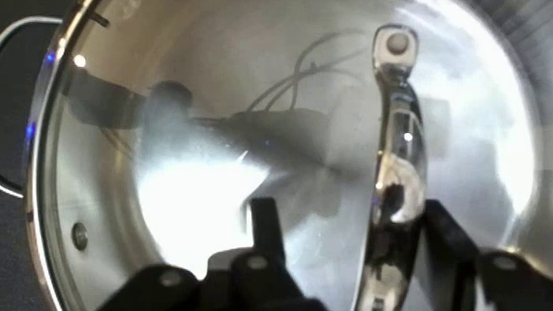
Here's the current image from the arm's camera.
distance camera the spot at (78,211)
(in inches) Return JSON.
Answer:
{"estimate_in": 10.2}
distance camera the lid at (322,142)
(in inches) Return JSON.
Answer:
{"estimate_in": 12.9}
distance camera the spot at (93,79)
(in inches) Return JSON.
Answer:
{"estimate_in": 9.8}
distance camera the spot at (381,285)
(in inches) Return JSON.
Answer:
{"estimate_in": 6.9}
distance camera the spot at (128,268)
(in inches) Return JSON.
Answer:
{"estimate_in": 11.6}
